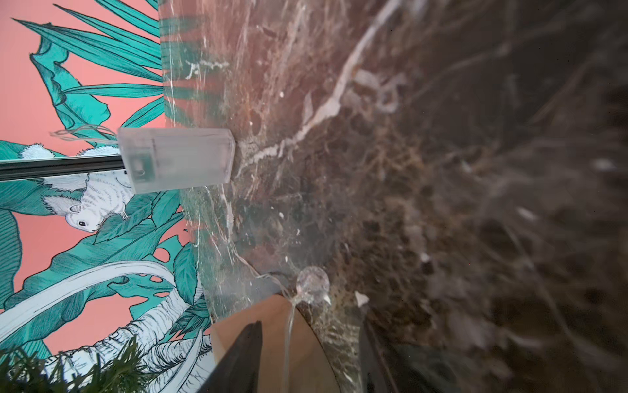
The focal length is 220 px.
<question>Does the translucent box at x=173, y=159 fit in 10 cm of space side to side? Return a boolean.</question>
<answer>true</answer>
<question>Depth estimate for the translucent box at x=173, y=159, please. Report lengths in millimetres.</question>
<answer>171 mm</answer>
